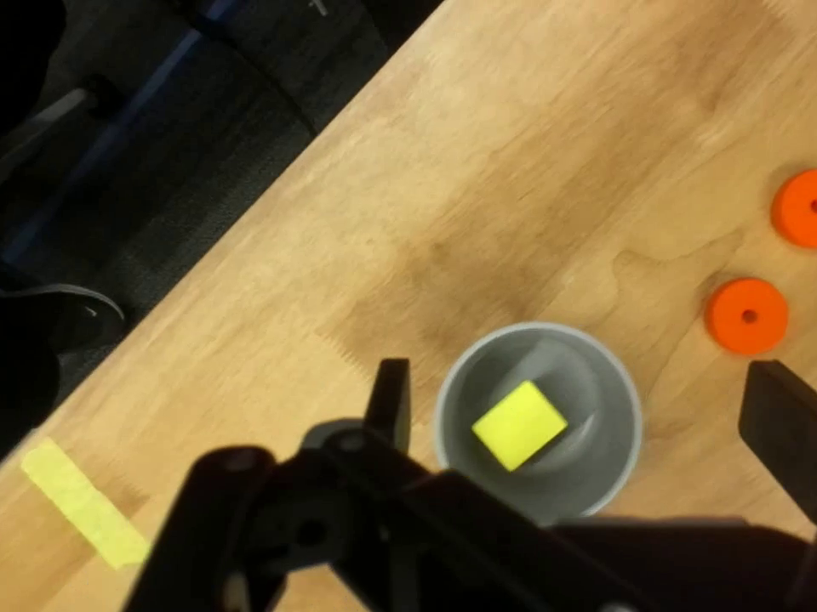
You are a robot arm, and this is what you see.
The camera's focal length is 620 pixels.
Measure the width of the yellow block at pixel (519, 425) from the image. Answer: About 3.6 centimetres
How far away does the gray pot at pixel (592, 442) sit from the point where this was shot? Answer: About 29.9 centimetres
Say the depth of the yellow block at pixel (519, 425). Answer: About 28.6 centimetres
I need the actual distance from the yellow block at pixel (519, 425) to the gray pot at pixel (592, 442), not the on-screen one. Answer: About 4.0 centimetres
